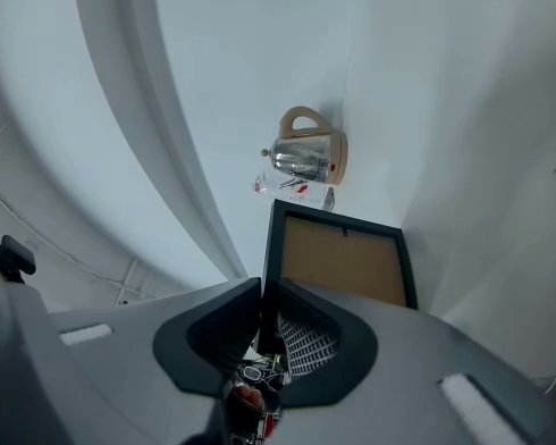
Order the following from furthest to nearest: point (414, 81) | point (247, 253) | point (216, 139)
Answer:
point (247, 253), point (216, 139), point (414, 81)

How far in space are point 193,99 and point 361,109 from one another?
546mm

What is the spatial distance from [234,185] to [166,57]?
0.619m

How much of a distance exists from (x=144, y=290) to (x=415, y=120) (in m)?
3.613

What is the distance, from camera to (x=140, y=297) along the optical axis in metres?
2.406

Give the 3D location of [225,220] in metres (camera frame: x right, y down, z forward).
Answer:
(-0.362, -0.007, 1.151)

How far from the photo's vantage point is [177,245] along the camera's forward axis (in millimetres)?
1217

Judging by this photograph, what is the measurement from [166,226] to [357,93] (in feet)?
3.803

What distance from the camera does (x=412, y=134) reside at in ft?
0.492

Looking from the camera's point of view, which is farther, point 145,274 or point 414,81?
point 145,274

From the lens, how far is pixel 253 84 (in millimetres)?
421

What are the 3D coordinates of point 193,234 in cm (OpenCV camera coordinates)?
(-53.7, 8.6, 103.3)

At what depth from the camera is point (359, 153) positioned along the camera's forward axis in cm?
32.8

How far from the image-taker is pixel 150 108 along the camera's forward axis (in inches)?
19.20

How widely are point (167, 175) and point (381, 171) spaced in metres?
0.840

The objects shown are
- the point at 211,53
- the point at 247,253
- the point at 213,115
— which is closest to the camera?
the point at 211,53

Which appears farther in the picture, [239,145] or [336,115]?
[239,145]

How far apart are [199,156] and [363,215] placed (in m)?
0.711

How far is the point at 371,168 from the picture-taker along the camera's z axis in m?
0.269

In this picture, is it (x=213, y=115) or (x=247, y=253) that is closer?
(x=213, y=115)

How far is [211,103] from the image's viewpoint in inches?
19.03

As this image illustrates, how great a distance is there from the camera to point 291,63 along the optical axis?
35.7 cm

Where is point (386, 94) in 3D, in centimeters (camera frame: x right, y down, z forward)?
(16.9, -18.8, 19.3)
